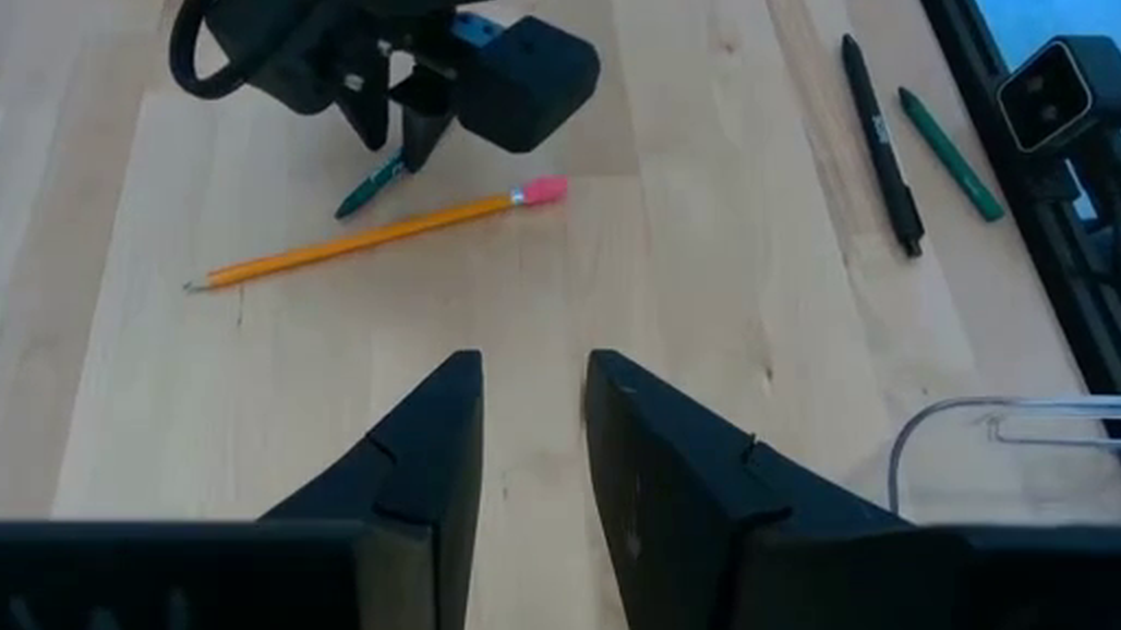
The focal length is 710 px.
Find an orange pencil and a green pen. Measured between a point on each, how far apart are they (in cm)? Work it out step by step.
Orange pencil: pixel (546, 188), depth ~ 37.1 cm
Green pen: pixel (914, 110), depth ~ 38.8 cm
Offset in the image plane ~ 21.2 cm
Depth offset = 38.8 - 37.1 = 1.7 cm
Total distance = sqrt(offset in the image plane**2 + depth offset**2) = sqrt(21.2**2 + 1.7**2) = 21.3 cm
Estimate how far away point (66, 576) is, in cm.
3.5
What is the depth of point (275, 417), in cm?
32.8
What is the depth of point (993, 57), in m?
0.40
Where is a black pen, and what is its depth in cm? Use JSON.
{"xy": [906, 221], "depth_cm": 35.6}
